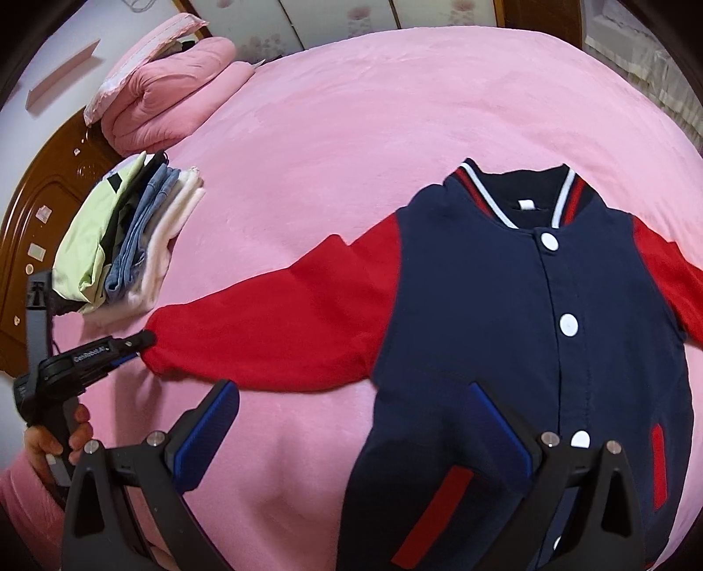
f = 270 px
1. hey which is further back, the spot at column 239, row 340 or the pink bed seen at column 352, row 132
pink bed seen at column 352, row 132
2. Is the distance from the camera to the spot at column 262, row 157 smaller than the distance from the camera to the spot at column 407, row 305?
no
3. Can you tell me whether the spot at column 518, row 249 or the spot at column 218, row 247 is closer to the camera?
spot at column 518, row 249
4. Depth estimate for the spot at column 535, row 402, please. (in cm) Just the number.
13.0
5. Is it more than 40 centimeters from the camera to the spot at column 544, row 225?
no
